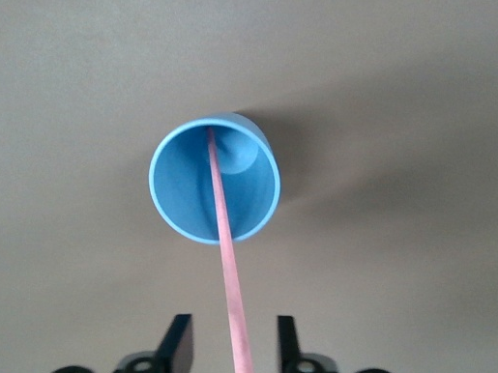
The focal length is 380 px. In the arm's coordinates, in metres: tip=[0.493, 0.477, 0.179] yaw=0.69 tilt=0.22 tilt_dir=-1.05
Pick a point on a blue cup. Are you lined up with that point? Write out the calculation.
Blue cup: pixel (179, 172)
Spot straight below the gripper: (235, 336)
Gap right in the image ≈ -0.048 m
Gap up in the image ≈ 0.044 m
Image right, in the arm's axes = (cos(yaw), sin(yaw)) = (cos(0.69), sin(0.69)) = (0.771, 0.637)
Image up, in the arm's axes = (-sin(yaw), cos(yaw)) = (-0.637, 0.771)
Move = gap right × image right + gap up × image up = -0.048 × (0.771, 0.637) + 0.044 × (-0.637, 0.771) = (-0.065, 0.003) m
New position = tip + move = (0.493, 0.477) + (-0.065, 0.003) = (0.428, 0.480) m
Length of the move = √((-0.065)² + 0.003²) = 0.065 m
Lined up (within 0.02 m)? 0.065 ≥ 0.02, so no
